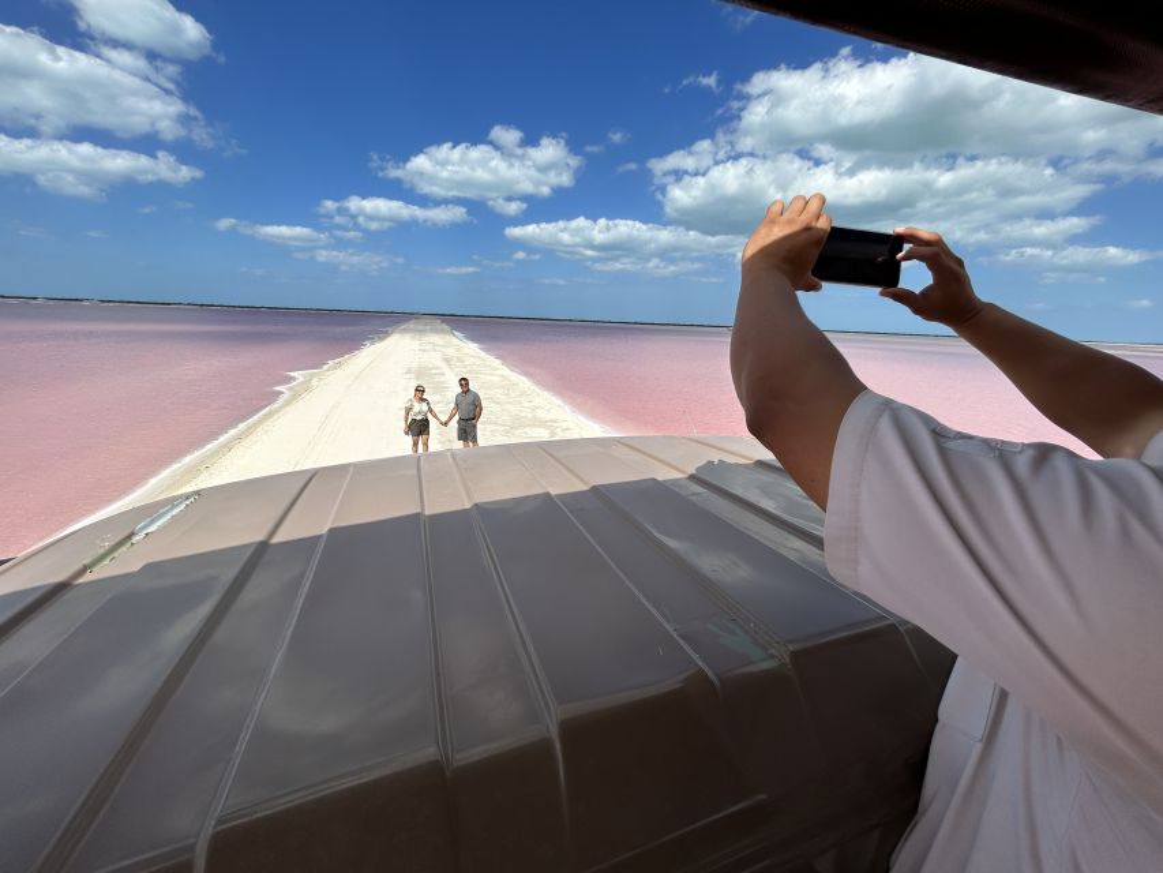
### In the real world, how wide is the black smartphone?
(1) 3.0 in
(2) 11.6 in
(3) 4.7 in
(4) 7.4 in
1

